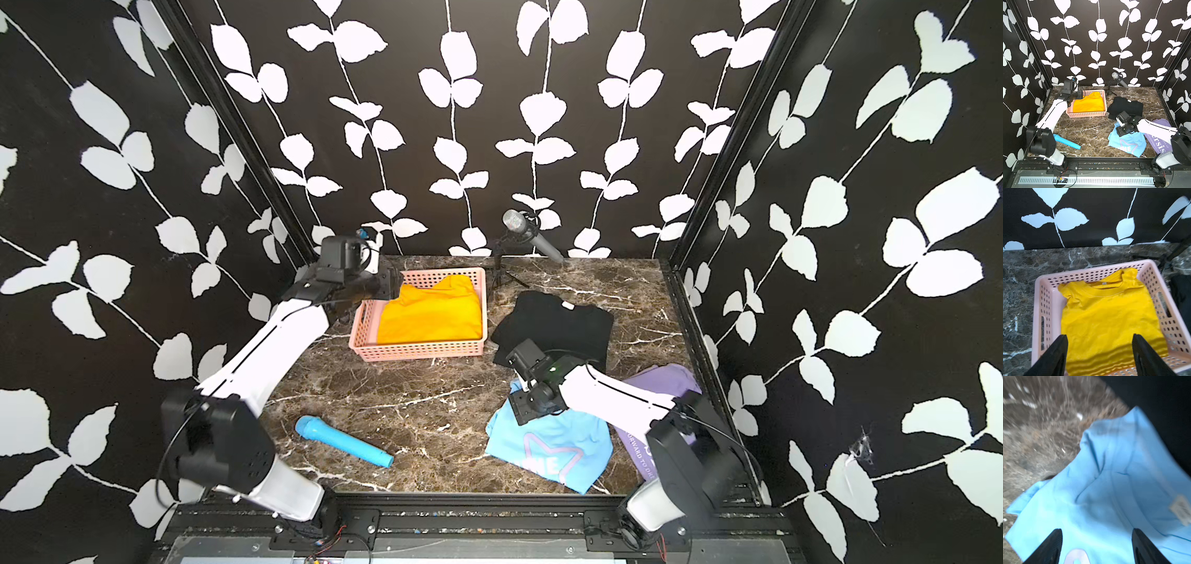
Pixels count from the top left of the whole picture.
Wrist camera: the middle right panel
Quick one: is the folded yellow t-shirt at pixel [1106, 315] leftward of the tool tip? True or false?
False

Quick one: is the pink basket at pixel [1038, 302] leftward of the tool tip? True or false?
True

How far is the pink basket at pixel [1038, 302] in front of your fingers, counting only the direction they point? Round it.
Roughly 13 cm

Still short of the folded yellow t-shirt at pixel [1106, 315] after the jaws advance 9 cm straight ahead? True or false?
True

